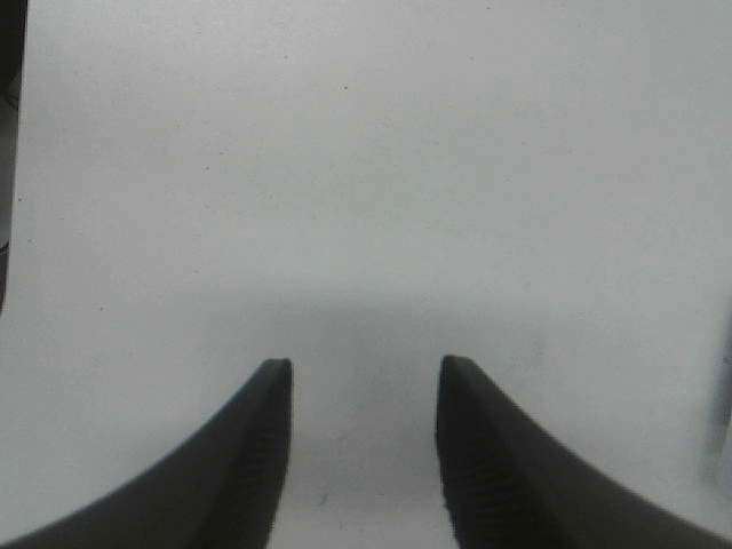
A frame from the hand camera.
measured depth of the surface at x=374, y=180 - 24.2 centimetres
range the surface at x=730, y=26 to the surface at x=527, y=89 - 9.5 centimetres
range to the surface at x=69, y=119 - 22.3 centimetres
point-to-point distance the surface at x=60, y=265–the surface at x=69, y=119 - 5.8 centimetres
